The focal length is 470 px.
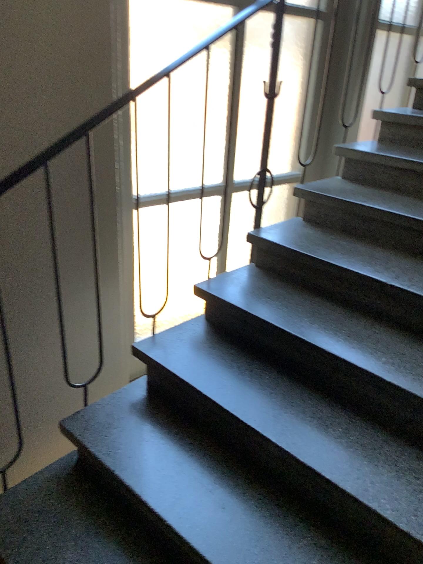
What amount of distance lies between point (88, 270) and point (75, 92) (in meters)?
0.67

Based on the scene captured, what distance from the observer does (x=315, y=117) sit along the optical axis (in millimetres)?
2545

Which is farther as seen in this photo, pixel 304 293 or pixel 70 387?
pixel 70 387

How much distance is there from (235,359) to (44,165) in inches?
36.8

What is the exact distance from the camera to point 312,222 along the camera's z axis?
2.14 m

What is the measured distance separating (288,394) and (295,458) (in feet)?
0.83

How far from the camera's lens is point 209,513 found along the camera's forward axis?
1.28m

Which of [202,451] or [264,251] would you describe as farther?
[264,251]

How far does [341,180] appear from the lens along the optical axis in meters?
2.26

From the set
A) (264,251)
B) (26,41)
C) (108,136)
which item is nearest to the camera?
(26,41)

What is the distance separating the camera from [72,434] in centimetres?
151

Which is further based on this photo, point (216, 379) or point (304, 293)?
point (304, 293)

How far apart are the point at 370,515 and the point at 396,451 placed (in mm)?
231

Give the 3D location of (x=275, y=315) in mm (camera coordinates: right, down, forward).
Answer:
(232, 140, 1673)

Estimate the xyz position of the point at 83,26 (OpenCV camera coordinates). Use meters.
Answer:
(-0.42, -0.82, 1.54)

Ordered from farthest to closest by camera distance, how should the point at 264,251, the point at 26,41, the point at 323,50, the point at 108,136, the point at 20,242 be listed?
the point at 323,50
the point at 264,251
the point at 108,136
the point at 20,242
the point at 26,41

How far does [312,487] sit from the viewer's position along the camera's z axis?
4.29 ft

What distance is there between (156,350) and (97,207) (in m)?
0.60

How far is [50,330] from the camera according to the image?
1854 millimetres

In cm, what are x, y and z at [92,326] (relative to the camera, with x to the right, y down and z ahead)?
(-50, 21, 200)

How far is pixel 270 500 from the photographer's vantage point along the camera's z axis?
1.34 m

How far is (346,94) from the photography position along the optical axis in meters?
2.71

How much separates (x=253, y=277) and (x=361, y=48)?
1583 millimetres
